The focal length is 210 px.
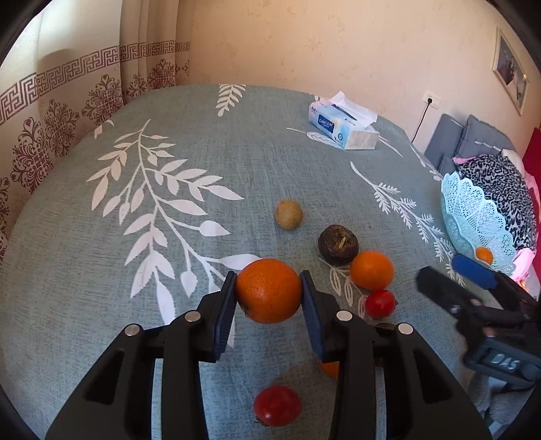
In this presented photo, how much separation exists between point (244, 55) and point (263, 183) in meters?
0.97

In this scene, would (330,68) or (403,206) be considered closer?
(403,206)

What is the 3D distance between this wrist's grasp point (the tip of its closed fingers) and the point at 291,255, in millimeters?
59

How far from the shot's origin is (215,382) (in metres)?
0.10

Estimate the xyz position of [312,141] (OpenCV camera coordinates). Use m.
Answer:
(0.075, -0.137, 0.328)

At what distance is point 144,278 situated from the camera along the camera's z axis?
144mm

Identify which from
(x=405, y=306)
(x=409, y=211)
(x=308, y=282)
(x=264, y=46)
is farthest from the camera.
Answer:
(x=264, y=46)

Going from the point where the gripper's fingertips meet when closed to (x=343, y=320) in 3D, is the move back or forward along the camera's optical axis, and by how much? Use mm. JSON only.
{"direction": "back", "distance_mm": 59}

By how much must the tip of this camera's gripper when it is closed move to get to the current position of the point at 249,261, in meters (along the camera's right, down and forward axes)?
(-0.015, -0.002, 0.043)

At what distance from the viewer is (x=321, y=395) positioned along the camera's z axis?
0.10m

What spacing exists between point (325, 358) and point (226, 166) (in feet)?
0.77

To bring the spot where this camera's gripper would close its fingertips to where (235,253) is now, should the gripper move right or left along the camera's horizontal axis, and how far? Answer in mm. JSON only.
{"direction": "left", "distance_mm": 28}

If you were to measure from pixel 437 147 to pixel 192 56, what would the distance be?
1.71m

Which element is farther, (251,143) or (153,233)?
(251,143)

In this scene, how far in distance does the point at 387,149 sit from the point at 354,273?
1.177ft

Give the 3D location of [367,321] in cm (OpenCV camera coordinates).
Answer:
(8.5, 8.4, 15.0)

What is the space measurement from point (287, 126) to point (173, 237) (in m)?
0.29

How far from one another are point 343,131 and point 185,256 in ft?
1.02

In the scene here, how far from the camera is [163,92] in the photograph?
38.8cm

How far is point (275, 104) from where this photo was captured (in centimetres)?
40.5

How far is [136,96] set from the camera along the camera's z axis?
1.359 ft

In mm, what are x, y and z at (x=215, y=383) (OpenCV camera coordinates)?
(-35, 106, 105)

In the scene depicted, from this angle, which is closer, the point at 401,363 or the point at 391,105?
the point at 401,363

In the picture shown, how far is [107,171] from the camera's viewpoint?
20.7 centimetres

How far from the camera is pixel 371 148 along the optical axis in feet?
1.17

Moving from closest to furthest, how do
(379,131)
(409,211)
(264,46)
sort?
(409,211)
(379,131)
(264,46)

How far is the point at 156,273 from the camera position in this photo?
0.493 ft
